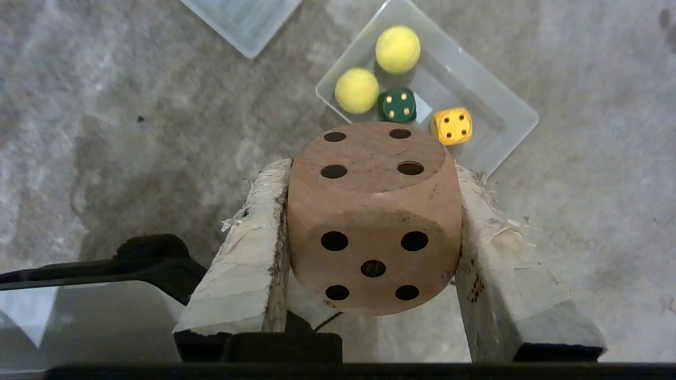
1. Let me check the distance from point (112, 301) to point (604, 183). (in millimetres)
686 mm.
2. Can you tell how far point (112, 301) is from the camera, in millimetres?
333 mm.
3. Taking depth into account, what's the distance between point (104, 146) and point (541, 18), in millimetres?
736 mm.
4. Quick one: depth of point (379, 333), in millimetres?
576 mm.
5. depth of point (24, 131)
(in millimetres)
581 mm.
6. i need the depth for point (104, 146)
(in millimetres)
575 mm.
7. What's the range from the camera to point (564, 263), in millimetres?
548 mm.
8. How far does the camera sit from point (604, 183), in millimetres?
531 mm.
